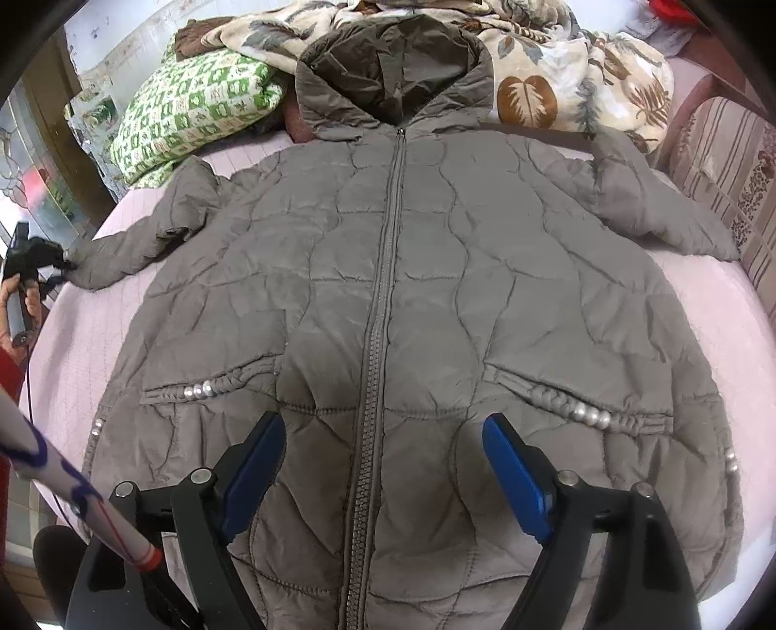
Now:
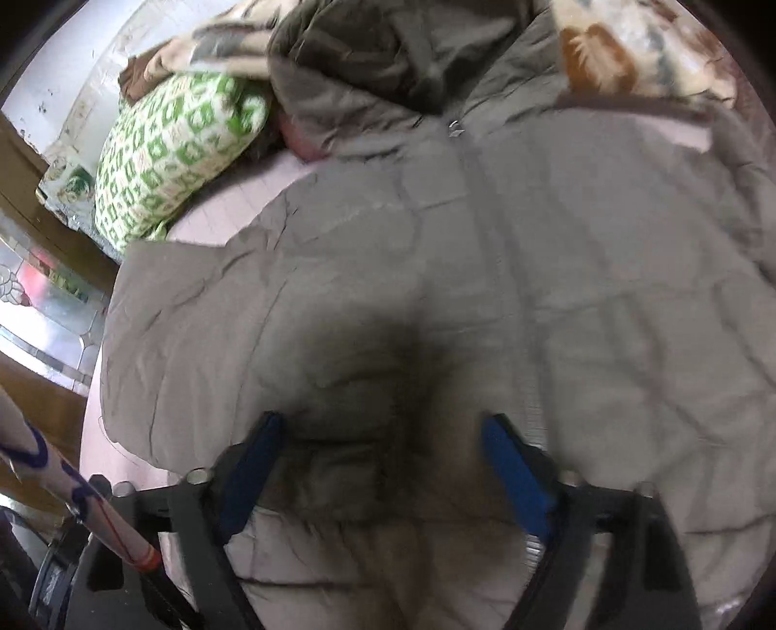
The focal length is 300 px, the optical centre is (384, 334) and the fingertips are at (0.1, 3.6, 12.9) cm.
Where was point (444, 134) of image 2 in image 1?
[391, 134]
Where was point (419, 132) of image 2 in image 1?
[376, 131]
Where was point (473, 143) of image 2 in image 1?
[406, 141]
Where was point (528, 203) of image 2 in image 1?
[423, 172]
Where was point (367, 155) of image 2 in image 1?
[338, 139]
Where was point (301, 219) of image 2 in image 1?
[287, 165]
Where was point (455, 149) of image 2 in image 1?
[393, 143]
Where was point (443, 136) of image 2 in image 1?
[390, 135]
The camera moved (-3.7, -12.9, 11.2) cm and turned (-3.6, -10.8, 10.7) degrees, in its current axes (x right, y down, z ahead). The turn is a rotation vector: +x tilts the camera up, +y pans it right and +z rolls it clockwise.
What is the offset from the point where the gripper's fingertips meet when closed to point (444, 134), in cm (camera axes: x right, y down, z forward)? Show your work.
Same point in image 1: (391, 134)
Lens distortion: too large to triangulate
Estimated depth: about 24.0 cm
Right of the camera: about 5.8 cm
Down from the camera: about -19.5 cm
From the fingertips = (right, down, depth) - fingertips = (5.8, -19.5, 24.0) - (0.1, 3.6, 12.9) = (5.7, -23.1, 11.1) cm
Between the fingers? no
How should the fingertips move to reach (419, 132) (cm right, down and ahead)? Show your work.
Same point in image 1: (376, 131)
Lens distortion: too large to triangulate
Estimated depth: about 24.6 cm
Right of the camera: about 3.5 cm
Down from the camera: about -20.0 cm
From the fingertips = (right, down, depth) - fingertips = (3.5, -20.0, 24.6) - (0.1, 3.6, 12.9) = (3.4, -23.6, 11.7) cm
Between the fingers? no
